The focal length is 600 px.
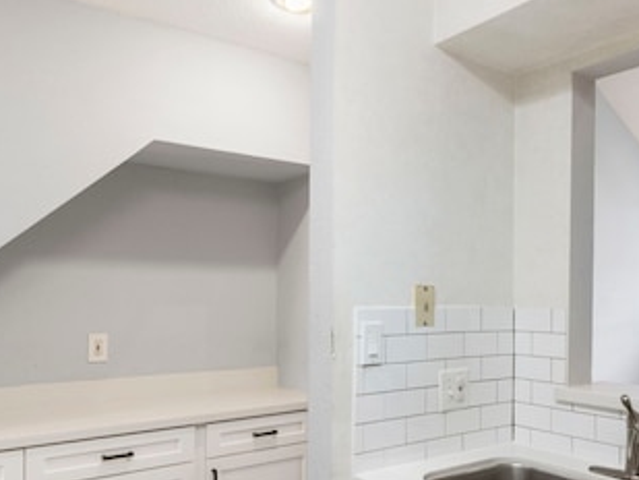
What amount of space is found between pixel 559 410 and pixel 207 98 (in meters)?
1.77

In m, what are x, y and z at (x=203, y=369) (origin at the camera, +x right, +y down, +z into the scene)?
(-0.54, 0.62, 2.89)

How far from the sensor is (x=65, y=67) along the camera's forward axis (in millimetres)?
2284

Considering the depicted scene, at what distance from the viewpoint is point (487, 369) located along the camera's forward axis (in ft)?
5.92

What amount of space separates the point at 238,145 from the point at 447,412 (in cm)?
143

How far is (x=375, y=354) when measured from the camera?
1.57m

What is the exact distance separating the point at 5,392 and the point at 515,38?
7.36 ft

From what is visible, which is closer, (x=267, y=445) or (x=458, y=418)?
(x=458, y=418)

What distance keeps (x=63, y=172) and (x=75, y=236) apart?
1.63 feet

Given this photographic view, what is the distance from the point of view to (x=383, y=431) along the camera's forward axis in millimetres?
1573

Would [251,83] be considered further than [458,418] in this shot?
Yes

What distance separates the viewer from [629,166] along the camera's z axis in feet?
19.1

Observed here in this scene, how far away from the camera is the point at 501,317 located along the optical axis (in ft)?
6.11

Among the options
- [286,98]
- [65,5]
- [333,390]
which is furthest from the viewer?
[286,98]

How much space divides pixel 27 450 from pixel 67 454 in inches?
4.8

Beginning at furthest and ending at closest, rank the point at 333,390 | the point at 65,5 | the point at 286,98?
the point at 286,98
the point at 65,5
the point at 333,390

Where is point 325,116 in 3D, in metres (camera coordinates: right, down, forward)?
(0.02, -0.31, 1.60)

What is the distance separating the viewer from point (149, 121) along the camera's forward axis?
2404mm

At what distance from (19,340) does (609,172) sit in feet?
16.5

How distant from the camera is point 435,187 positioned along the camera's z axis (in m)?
1.74

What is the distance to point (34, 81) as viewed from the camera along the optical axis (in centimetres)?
222

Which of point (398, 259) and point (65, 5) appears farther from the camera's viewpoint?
point (65, 5)

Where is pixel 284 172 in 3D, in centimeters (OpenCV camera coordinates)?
(-15, -30, 291)
